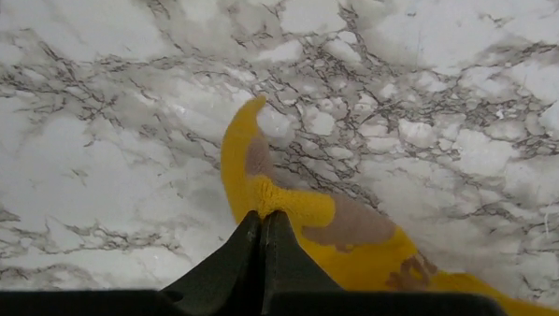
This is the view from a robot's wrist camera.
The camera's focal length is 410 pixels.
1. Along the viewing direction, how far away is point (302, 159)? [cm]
37.2 cm
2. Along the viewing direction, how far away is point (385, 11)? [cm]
36.9 cm
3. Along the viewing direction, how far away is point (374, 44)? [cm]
37.0 cm
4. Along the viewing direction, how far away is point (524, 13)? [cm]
37.8 cm
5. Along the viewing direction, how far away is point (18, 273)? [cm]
36.0 cm
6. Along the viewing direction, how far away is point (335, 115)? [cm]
37.1 cm
